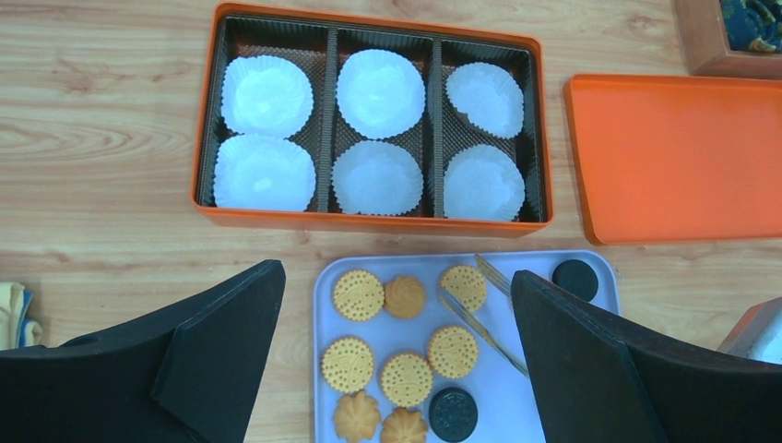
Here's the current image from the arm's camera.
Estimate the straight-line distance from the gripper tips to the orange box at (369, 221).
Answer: About 202 millimetres.
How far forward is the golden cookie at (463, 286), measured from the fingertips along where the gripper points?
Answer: About 122 millimetres.
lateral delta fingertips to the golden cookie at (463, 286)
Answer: Right by 62 millimetres.
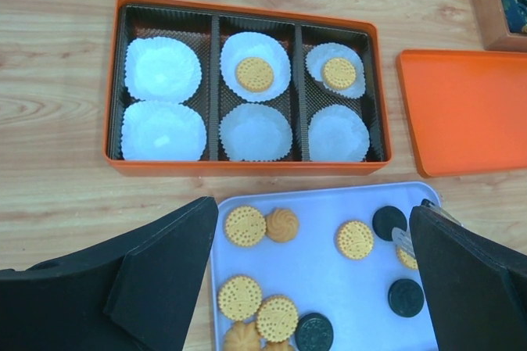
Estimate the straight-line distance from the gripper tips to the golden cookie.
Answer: About 327 millimetres.
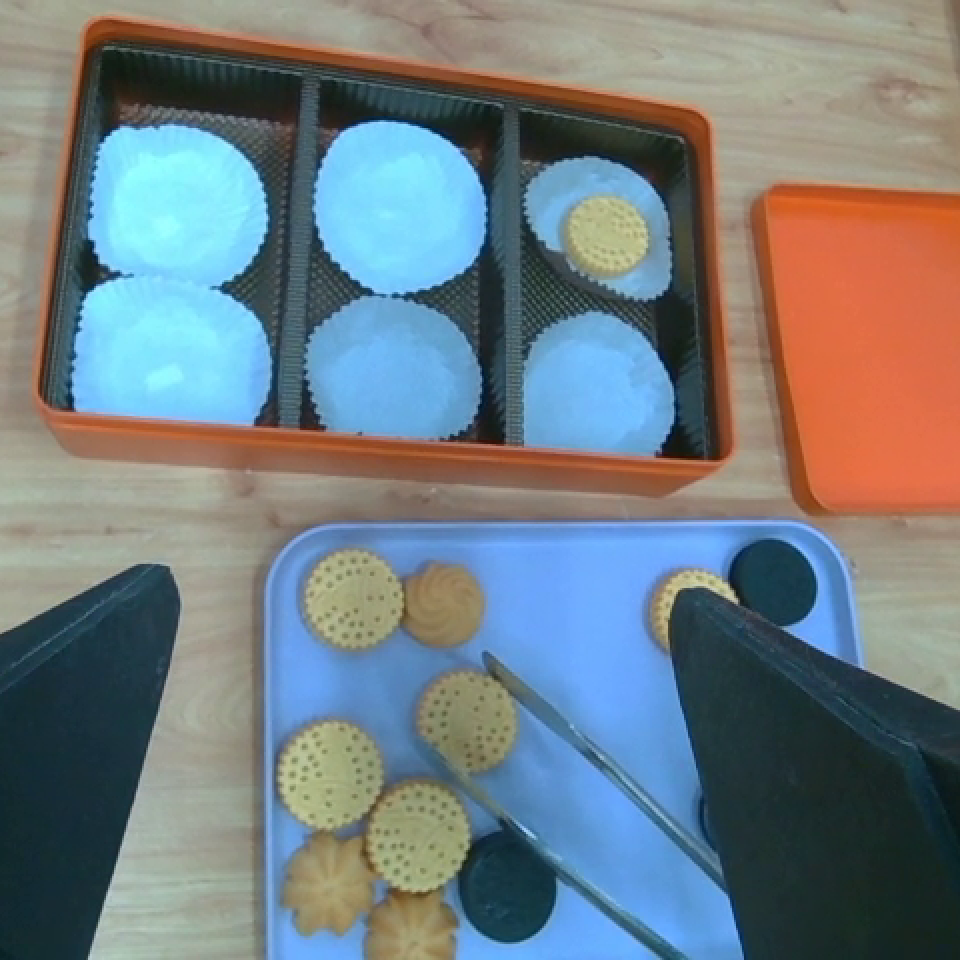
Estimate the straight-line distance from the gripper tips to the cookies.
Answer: About 259 millimetres.
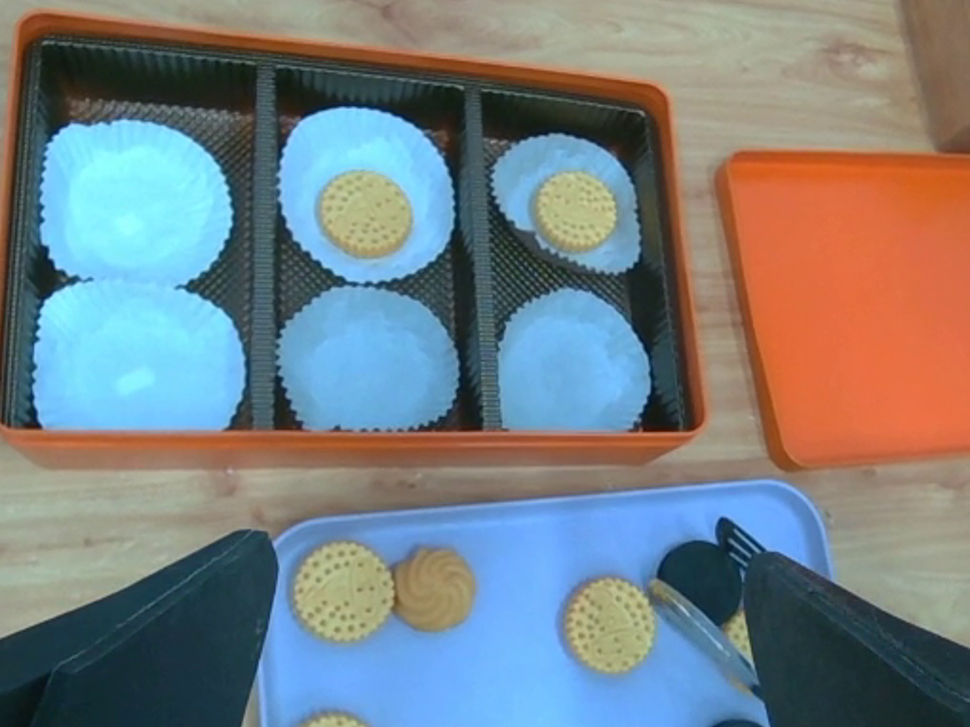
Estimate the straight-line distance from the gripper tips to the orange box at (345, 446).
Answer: About 231 millimetres.
